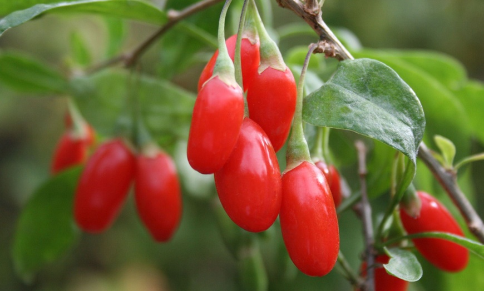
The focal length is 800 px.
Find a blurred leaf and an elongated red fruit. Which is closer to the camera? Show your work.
Blurred leaf: pixel (148, 94), depth ≈ 20.0 cm
Elongated red fruit: pixel (309, 220), depth ≈ 12.3 cm
Depths: 12.3 < 20.0
Closer to the camera: elongated red fruit
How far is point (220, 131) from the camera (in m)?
0.12
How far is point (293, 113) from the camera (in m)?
0.13
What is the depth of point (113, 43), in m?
0.24
